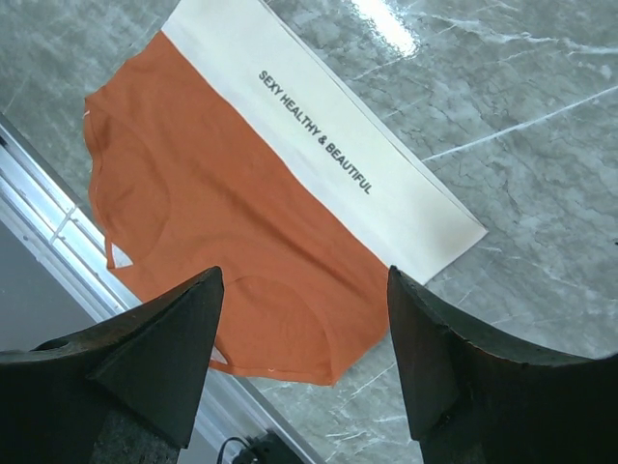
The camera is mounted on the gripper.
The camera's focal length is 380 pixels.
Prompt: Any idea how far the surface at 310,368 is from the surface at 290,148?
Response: Straight line: 203 mm.

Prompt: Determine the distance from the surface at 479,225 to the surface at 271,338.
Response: My estimate is 211 mm.

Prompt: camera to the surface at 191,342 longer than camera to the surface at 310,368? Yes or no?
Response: No.

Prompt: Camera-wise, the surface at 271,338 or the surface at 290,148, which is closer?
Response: The closer one is the surface at 290,148.

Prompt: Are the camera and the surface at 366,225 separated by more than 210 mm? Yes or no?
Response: Yes.

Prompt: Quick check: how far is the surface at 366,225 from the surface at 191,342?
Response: My estimate is 213 mm.

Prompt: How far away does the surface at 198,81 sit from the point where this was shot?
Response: 313 mm.

